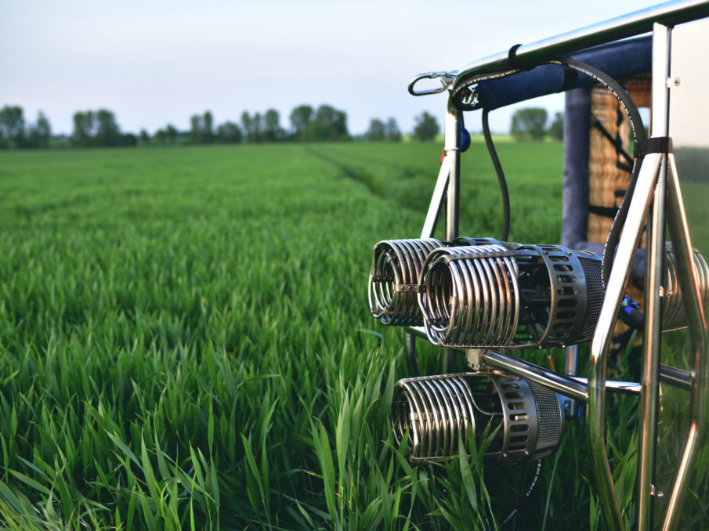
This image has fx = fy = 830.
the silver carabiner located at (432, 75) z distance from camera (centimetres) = 234
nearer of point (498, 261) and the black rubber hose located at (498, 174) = point (498, 261)
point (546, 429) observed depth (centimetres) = 211
